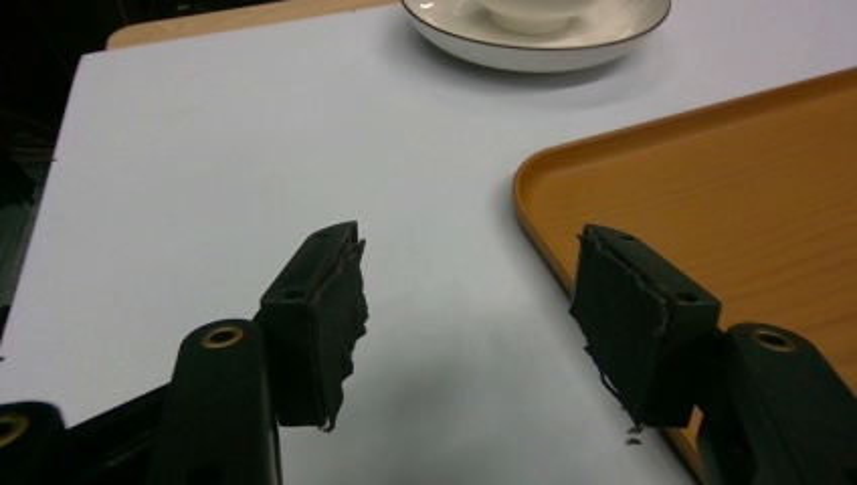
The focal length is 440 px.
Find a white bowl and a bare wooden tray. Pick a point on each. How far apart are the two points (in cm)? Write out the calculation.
White bowl: at (611, 25), depth ≈ 30.7 cm
Bare wooden tray: at (724, 180), depth ≈ 21.4 cm
Difference across the image ≈ 12.4 cm
Depth difference = 30.7 - 21.4 = 9.3 cm
Straight-line distance = √(difference across the image² + depth difference²) = √(12.4² + 9.3²) = 15.5 cm
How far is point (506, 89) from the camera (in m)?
0.276
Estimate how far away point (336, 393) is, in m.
0.081
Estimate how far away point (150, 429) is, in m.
0.066
